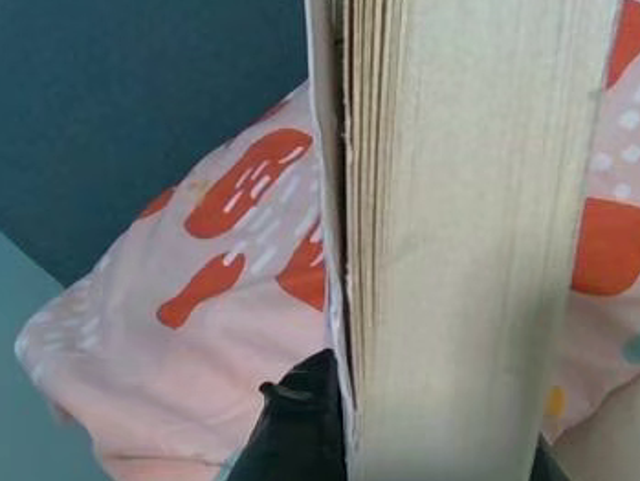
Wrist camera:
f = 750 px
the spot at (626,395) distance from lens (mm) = 372
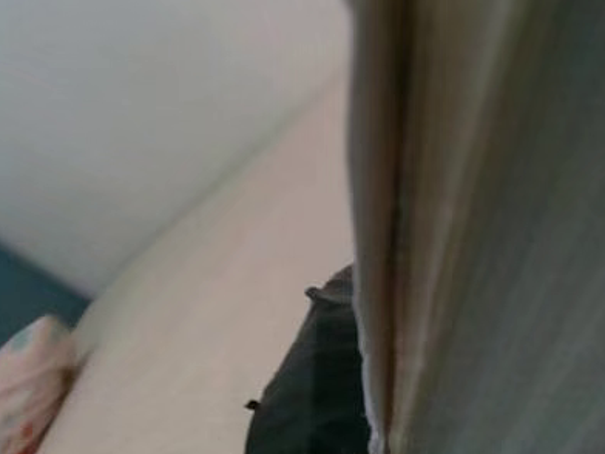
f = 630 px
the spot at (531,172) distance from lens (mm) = 67
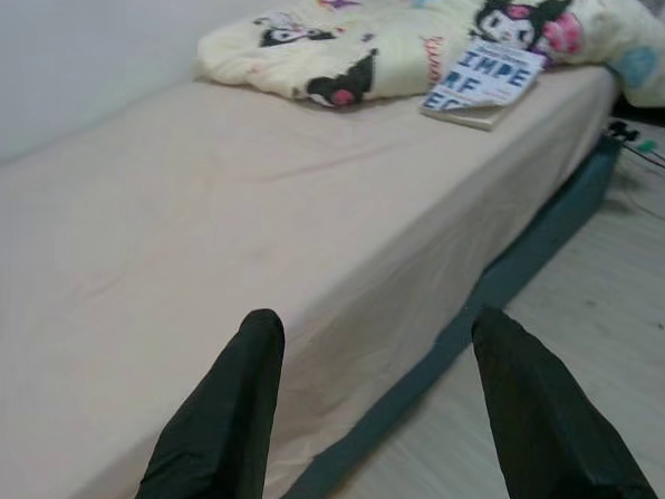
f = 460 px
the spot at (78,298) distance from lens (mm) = 659
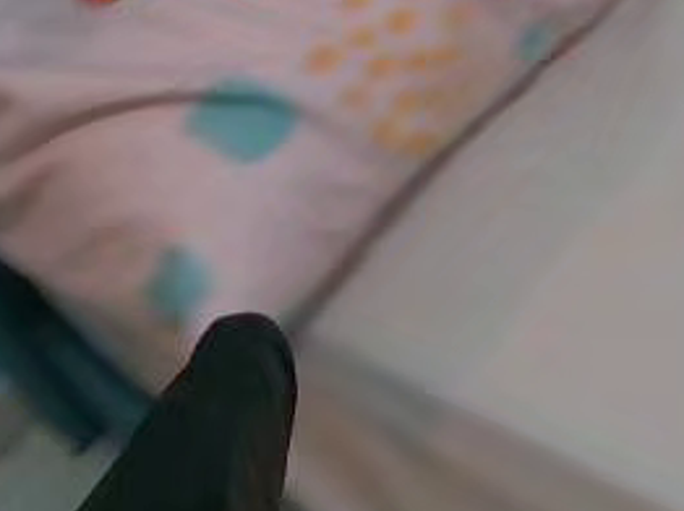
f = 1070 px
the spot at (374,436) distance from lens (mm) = 576
